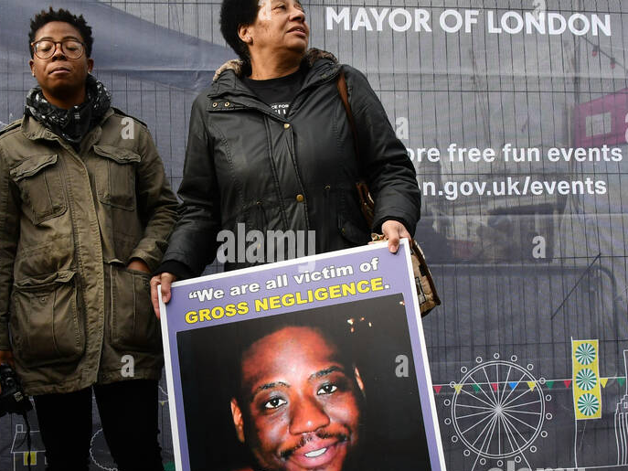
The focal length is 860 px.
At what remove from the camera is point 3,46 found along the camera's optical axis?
418 cm

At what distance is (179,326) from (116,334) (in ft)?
1.20

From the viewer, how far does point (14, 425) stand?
13.0ft

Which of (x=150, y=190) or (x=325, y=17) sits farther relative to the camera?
(x=325, y=17)

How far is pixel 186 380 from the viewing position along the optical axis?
273 centimetres

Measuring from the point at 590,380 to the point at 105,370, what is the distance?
2.65 metres

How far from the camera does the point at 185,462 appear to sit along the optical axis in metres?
2.69

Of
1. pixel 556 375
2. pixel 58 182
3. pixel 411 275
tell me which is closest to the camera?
pixel 411 275

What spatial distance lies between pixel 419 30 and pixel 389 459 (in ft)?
8.74

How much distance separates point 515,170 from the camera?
4.56m

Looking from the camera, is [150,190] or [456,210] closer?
[150,190]

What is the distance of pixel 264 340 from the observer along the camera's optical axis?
2.69m

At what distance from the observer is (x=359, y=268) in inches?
106

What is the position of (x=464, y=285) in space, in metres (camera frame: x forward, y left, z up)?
(4.48, -0.78, -0.26)

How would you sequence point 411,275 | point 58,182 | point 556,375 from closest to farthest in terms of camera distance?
point 411,275
point 58,182
point 556,375

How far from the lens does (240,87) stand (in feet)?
10.1

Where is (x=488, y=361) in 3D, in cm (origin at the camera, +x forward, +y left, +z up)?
(442, -89, -65)

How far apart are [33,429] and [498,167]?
2696mm

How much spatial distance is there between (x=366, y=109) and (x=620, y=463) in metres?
2.57

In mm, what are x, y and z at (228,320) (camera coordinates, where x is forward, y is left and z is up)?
(2735, 277, -274)

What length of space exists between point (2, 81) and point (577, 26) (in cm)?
300

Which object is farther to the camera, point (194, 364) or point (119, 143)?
point (119, 143)

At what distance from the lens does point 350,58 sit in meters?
4.49
